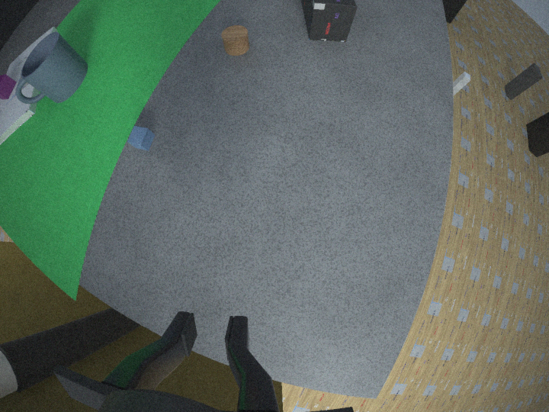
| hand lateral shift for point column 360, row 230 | 12 centimeters right |
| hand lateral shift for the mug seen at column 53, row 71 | 24 centimeters left |
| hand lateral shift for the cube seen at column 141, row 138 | 9 centimeters left |
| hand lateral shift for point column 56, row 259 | 22 centimeters left |
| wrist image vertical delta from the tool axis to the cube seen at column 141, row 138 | 12 centimeters up |
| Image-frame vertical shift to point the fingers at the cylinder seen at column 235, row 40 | up |
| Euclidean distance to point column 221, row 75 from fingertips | 24 centimeters |
